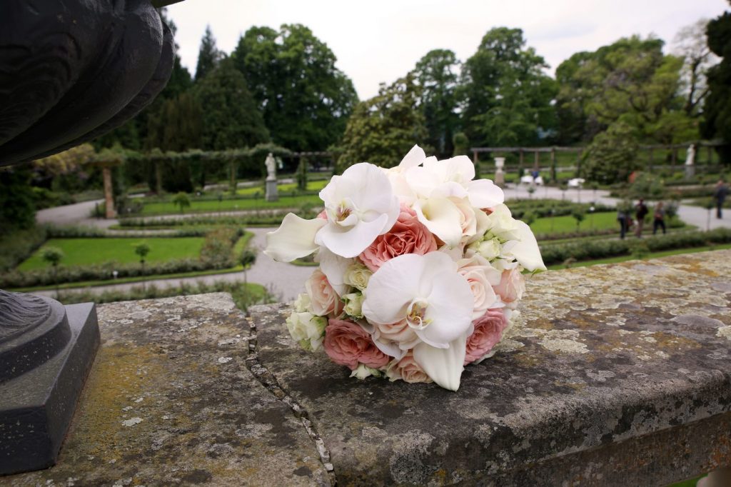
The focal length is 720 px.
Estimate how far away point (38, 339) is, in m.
0.670
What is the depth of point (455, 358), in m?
0.672
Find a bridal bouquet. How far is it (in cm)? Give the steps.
Position in the image: (407, 269)
Endpoints: (298, 298), (535, 241)
Span in pixels = sqrt((535 - 298)**2 + (298 - 241)**2) = 244 px
Physical span ~ 23.0 cm
Depth = focal length * physical span / span in pixels = 720 * 23.0 / 244 = 67.9 cm
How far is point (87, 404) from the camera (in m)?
0.685
